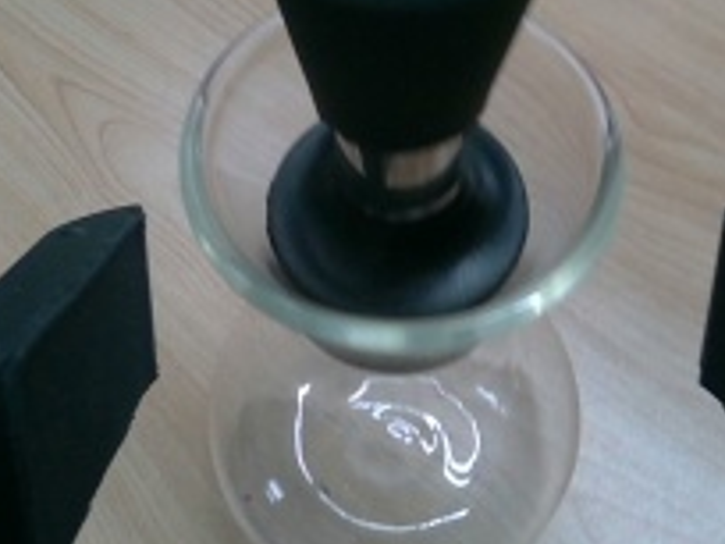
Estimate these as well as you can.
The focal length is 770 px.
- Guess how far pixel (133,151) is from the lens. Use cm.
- 26.7 centimetres
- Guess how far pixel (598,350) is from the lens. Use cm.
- 23.0 centimetres
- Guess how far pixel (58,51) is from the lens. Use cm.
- 28.8 centimetres
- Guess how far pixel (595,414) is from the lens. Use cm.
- 22.3 centimetres
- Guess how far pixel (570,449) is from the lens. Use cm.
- 21.8 centimetres
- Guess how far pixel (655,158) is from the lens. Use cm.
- 25.8 centimetres
